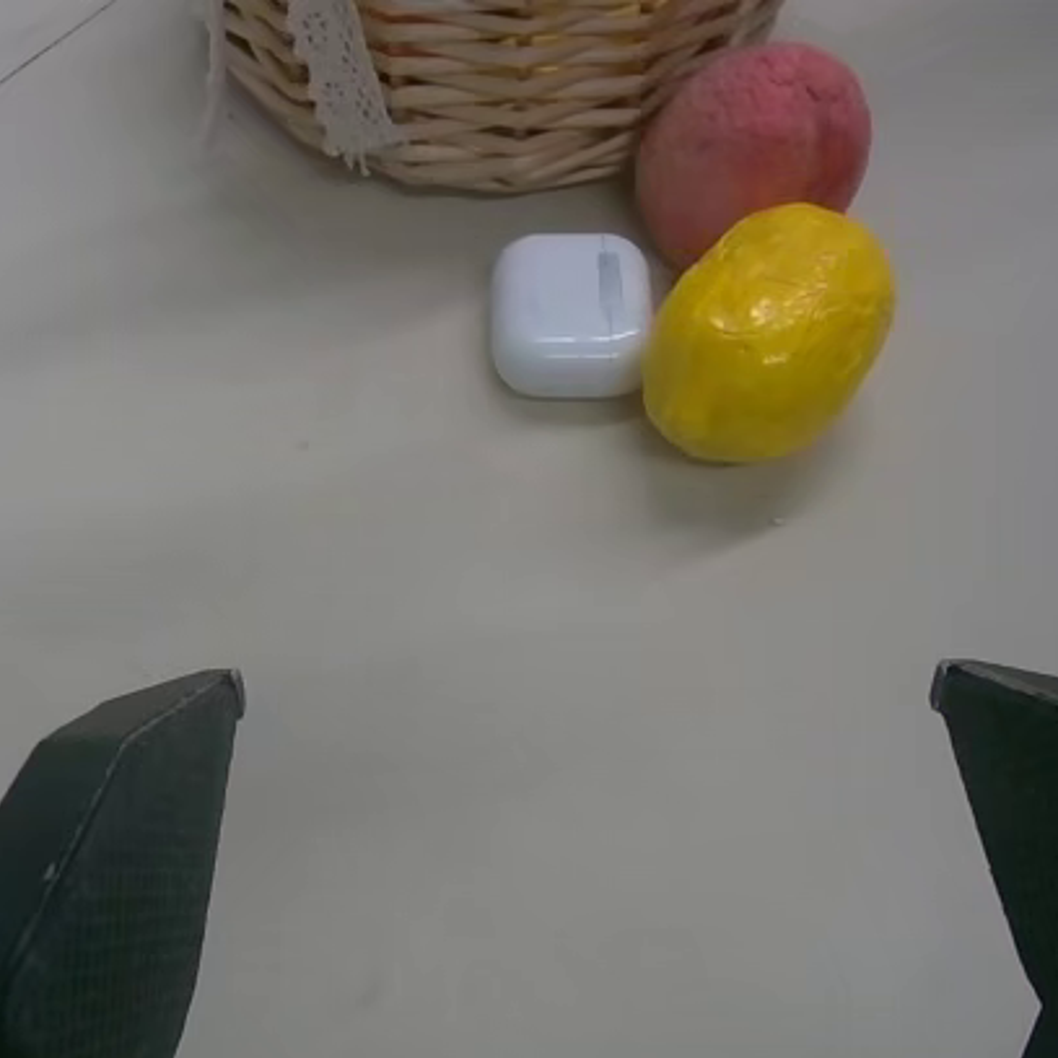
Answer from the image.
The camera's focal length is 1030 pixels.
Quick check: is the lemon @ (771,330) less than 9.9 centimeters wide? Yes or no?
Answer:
yes
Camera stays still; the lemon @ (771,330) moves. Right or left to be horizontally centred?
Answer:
left
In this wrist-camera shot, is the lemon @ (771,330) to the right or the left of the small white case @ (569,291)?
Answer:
right
